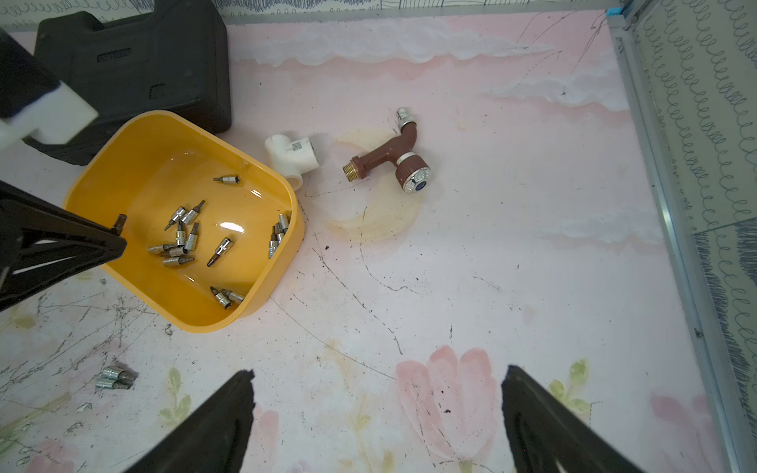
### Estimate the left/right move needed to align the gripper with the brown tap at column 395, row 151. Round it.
right: 0.02m

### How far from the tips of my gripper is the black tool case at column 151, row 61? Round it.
0.44m

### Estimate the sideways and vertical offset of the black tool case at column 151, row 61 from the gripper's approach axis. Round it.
left: 0.28m; up: 0.12m

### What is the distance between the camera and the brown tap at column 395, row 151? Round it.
0.32m

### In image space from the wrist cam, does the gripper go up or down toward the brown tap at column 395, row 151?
up

